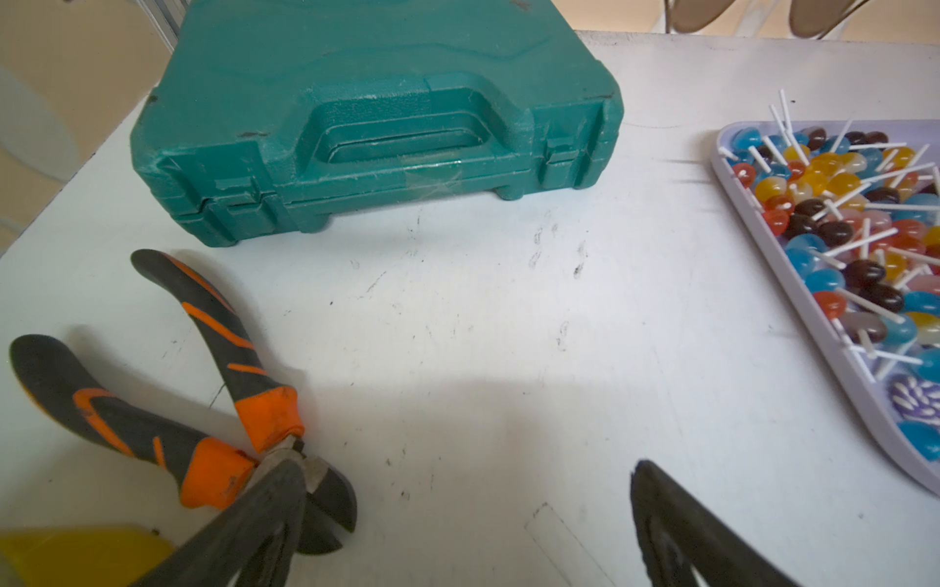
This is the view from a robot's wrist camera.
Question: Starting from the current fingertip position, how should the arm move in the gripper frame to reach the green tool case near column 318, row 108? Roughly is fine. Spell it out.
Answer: left by eight centimetres, up by nine centimetres, forward by thirteen centimetres

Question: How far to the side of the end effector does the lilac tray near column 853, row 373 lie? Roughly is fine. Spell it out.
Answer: right by seventeen centimetres

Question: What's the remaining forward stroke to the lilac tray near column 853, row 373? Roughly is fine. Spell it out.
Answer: five centimetres

